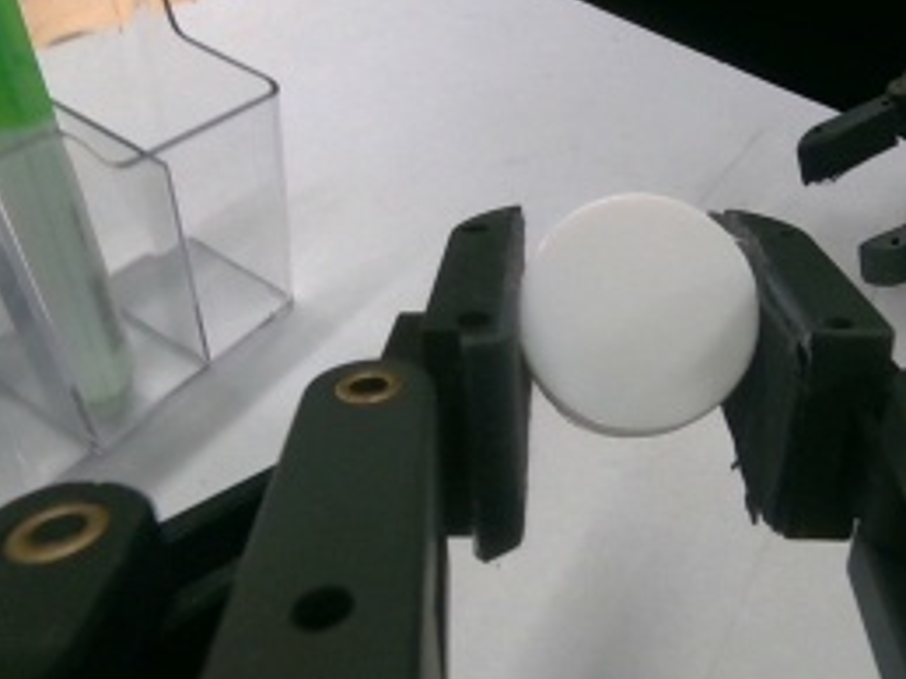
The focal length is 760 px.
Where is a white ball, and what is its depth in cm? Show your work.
Pixel: (638, 306)
Opposite edges: (640, 194), (640, 432)
Apparent size = 432 - 194 = 238 px
True size: about 3.1 cm
Depth = focal length * true size / apparent size = 760 * 3.1 / 238 = 9.9 cm
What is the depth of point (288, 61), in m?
0.391
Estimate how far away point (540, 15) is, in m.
0.486
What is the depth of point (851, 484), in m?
0.088
